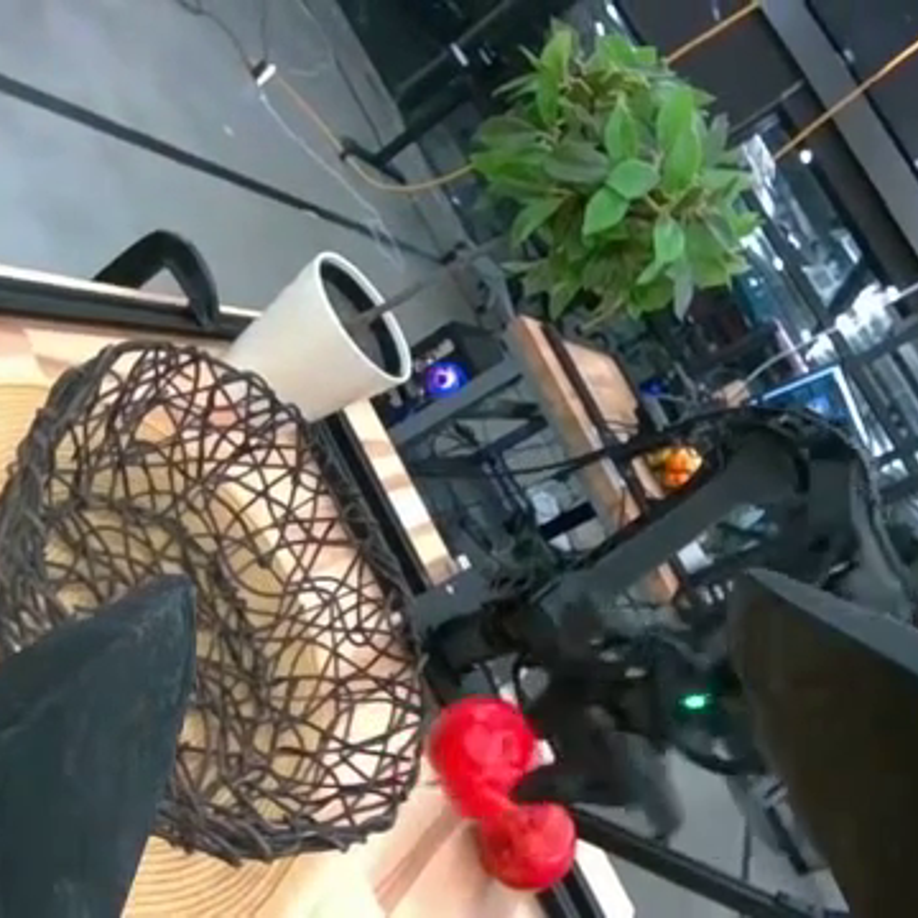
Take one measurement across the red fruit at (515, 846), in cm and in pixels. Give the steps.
Physical size: about 8.0 cm
Edge pixels: (480, 846), (575, 846)
Size in the image = 575 - 480 = 95 px
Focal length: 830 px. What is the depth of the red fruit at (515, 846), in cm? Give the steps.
Distance from the camera = focal length * physical size / size in the image = 830 * 8.0 / 95 = 69.9 cm
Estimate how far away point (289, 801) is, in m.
0.505
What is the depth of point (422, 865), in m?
0.647
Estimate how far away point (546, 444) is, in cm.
321.3
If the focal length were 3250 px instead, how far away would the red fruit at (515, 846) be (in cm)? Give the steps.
Distance from the camera = focal length * physical size / size in the image = 3250 * 8.0 / 95 = 273.7 cm
